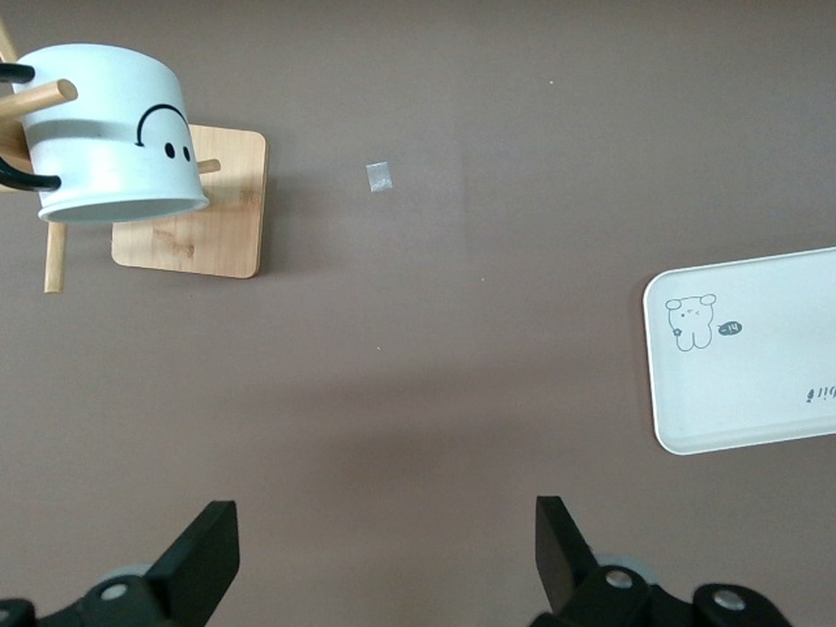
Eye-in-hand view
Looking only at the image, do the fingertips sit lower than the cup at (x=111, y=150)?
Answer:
Yes.
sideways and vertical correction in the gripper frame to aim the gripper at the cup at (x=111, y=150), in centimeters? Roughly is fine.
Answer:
You'd move 16 cm to the left and 14 cm up.
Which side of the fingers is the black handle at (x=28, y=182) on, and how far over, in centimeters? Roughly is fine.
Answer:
19 cm to the left.
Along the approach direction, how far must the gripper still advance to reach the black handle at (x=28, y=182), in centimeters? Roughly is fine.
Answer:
It's 10 cm.
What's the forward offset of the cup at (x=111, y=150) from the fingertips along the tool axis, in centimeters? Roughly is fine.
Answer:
12 cm.
